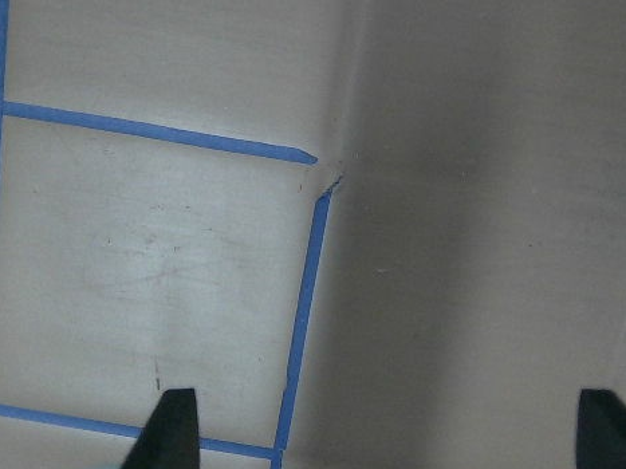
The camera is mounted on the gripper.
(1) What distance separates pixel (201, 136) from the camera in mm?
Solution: about 442 mm
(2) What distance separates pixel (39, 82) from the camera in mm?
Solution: about 436 mm
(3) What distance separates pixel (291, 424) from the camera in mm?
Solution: about 501 mm
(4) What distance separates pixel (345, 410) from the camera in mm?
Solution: about 496 mm
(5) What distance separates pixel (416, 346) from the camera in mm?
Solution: about 479 mm
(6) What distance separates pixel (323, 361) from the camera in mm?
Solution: about 485 mm
